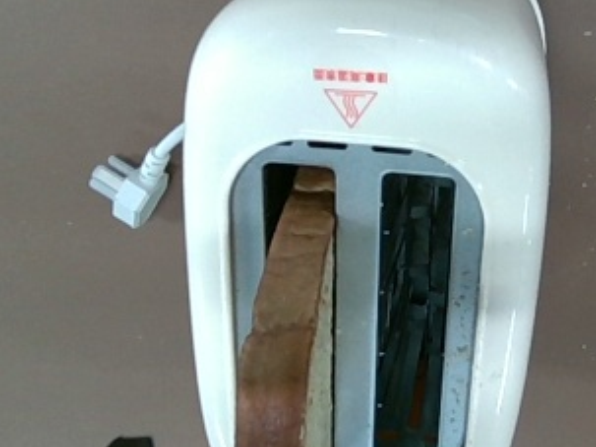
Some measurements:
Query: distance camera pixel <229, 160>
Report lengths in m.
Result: ~0.264 m
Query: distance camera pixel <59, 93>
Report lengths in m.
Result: ~0.454 m
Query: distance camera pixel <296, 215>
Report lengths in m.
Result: ~0.268 m
